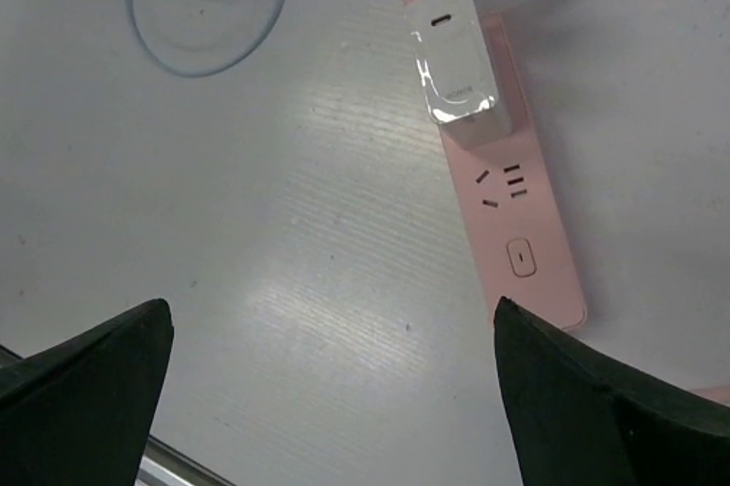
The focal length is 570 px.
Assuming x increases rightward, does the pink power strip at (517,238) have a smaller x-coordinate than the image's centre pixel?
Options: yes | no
no
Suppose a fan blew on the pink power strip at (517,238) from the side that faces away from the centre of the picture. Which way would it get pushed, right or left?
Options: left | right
left
